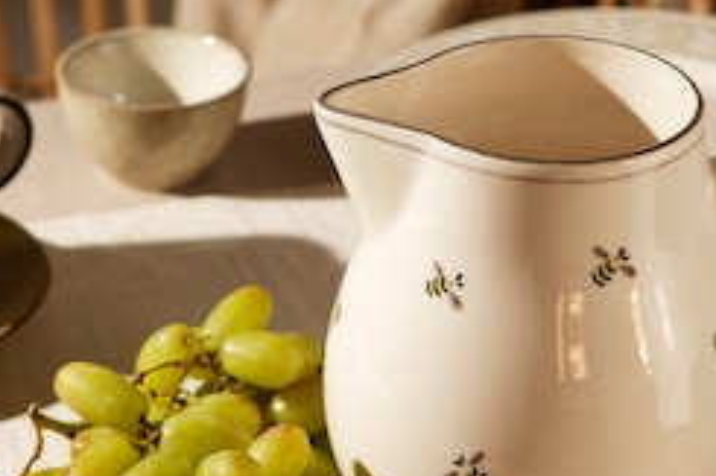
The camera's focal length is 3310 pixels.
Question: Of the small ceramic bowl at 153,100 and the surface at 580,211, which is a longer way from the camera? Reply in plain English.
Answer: Of the small ceramic bowl at 153,100 and the surface at 580,211, the more distant from the viewpoint is the small ceramic bowl at 153,100.

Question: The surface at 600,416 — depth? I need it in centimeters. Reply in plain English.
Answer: The surface at 600,416 appears at a camera distance of 103.2 centimeters.

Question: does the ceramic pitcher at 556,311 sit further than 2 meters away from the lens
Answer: No

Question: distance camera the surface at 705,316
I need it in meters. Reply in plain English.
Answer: Seen from the camera, the surface at 705,316 lies at a depth of 1.046 meters.

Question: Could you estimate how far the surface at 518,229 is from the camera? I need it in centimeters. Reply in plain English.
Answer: In camera coordinates, the surface at 518,229 has a depth of 102.1 centimeters.

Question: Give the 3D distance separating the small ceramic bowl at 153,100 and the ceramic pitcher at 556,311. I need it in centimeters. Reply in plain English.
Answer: From the small ceramic bowl at 153,100 to the ceramic pitcher at 556,311 it is 39.2 centimeters.

